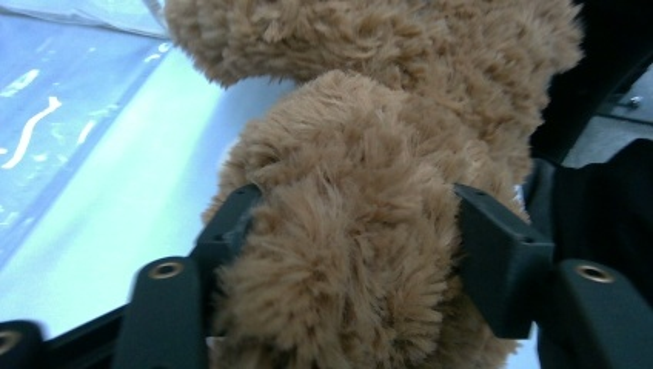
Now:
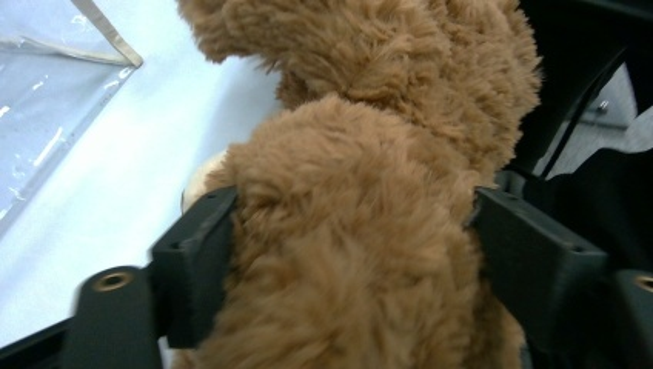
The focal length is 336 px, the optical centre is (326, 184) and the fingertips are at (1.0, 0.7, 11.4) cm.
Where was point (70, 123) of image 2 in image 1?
[115, 93]
